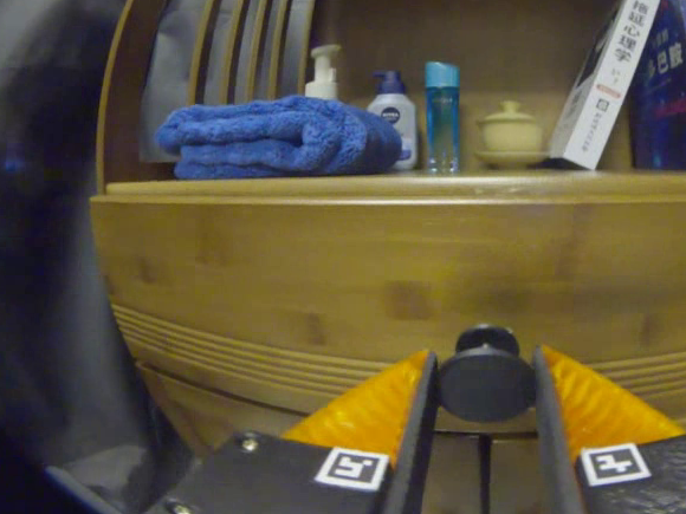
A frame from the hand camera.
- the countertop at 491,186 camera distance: 14.3 cm
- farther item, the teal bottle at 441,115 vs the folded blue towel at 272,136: the teal bottle
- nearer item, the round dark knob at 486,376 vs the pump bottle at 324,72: the round dark knob
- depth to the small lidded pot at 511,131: 35.3 cm
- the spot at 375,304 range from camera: 17.3 cm
